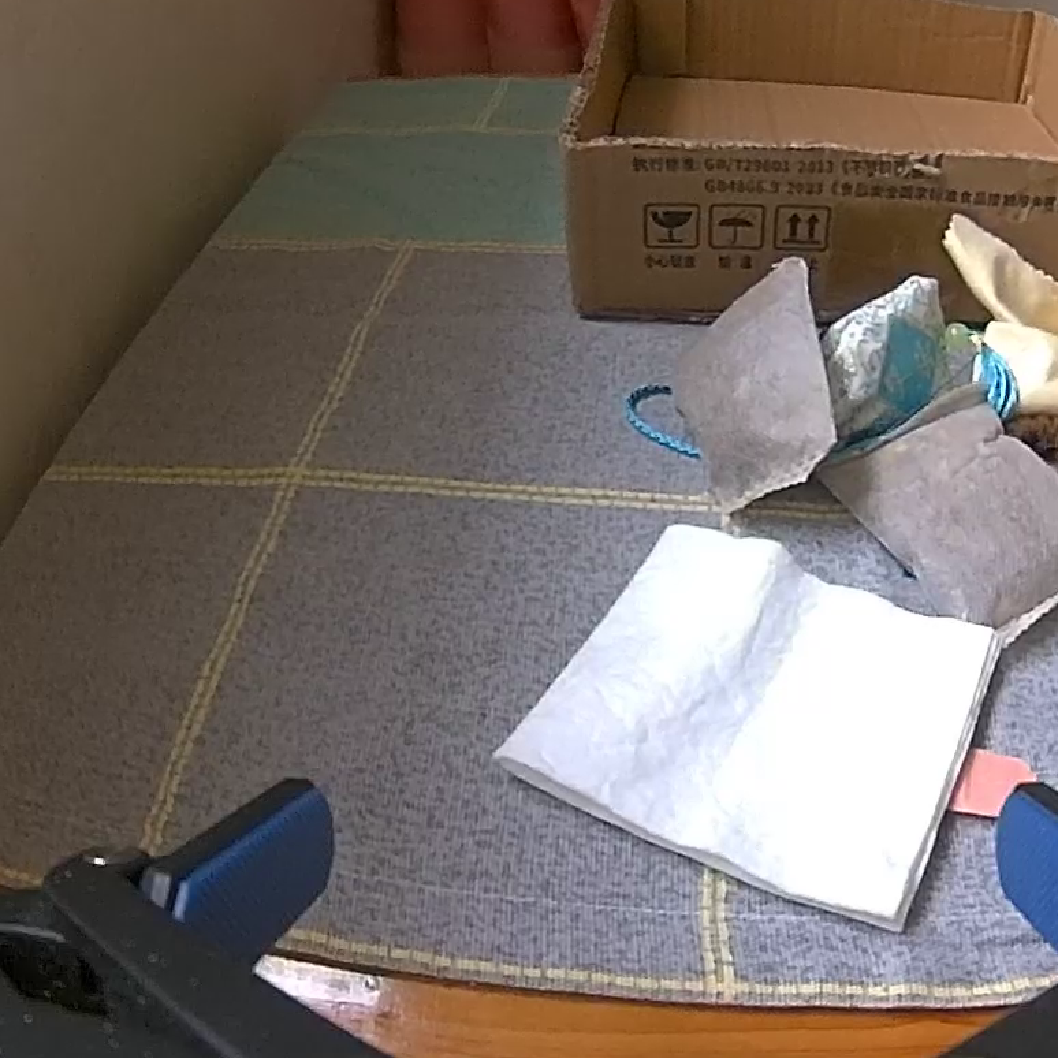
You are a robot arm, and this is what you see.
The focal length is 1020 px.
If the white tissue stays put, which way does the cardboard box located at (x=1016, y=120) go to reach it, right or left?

left

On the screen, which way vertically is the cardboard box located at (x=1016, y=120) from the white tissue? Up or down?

up

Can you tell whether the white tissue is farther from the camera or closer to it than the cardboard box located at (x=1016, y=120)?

closer

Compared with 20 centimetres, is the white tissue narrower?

Yes

